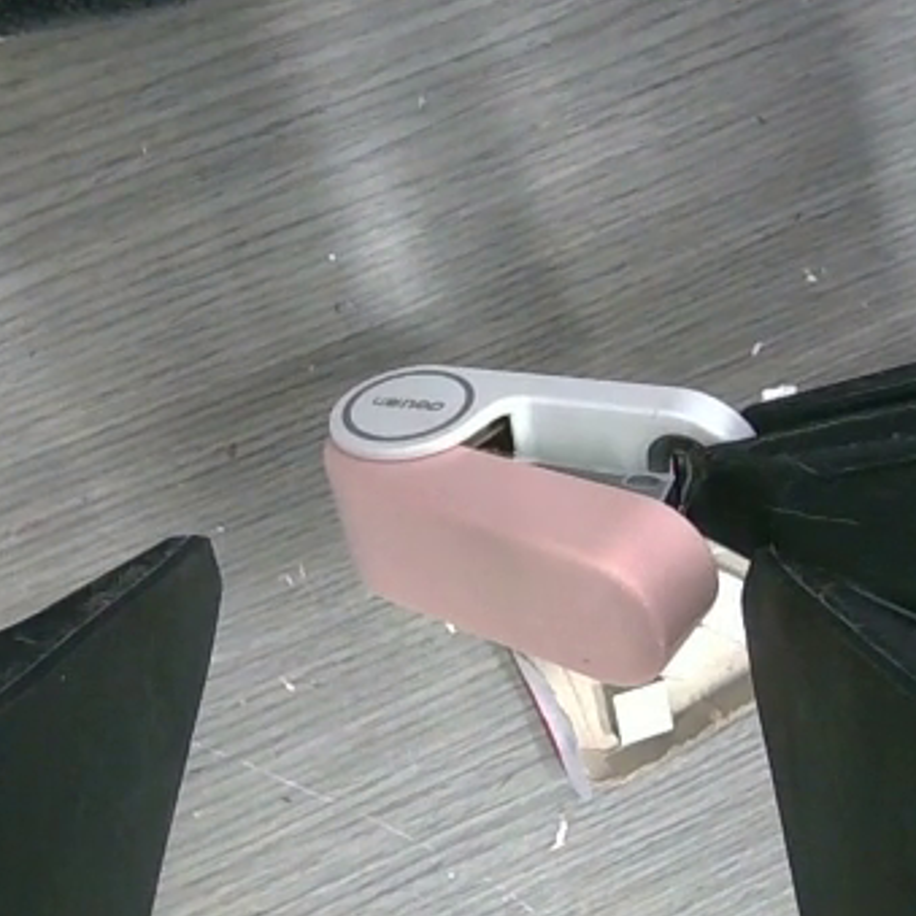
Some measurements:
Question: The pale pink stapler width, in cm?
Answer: About 4.1 centimeters.

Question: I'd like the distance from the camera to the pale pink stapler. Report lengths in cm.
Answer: About 14.3 centimeters.

